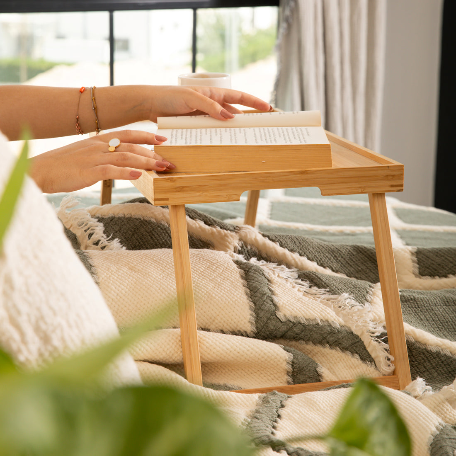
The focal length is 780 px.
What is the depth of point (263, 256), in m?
1.040
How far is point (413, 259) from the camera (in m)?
1.083
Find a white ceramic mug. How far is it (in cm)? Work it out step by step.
Location: (205, 80)
Edge pixels: (177, 78), (231, 80)
Apparent span = √((231 − 177)² + (80 − 78)²) = 54 px
Physical span ≈ 7.3 cm
Distance = focal length × physical span / apparent span = 780 × 7.3 / 54 = 105.4 cm
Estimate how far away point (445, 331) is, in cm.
96.9
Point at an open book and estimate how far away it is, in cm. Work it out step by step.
Location: (246, 142)
Edge pixels: (154, 146), (328, 141)
Apparent span = √((328 − 154)² + (146 − 141)²) = 174 px
Physical span ≈ 19.4 cm
Distance = focal length × physical span / apparent span = 780 × 19.4 / 174 = 87.0 cm
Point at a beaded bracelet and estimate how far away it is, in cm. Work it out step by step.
Location: (77, 114)
Edge pixels: (78, 134), (81, 87)
Apparent span = √((81 − 78)² + (134 − 87)²) = 47 px
Physical span ≈ 6.6 cm
Distance = focal length × physical span / apparent span = 780 × 6.6 / 47 = 109.5 cm
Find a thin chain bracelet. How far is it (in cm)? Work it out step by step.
Location: (95, 109)
Edge pixels: (91, 87), (98, 133)
Apparent span = √((98 − 91)² + (133 − 87)²) = 47 px
Physical span ≈ 6.4 cm
Distance = focal length × physical span / apparent span = 780 × 6.4 / 47 = 106.2 cm
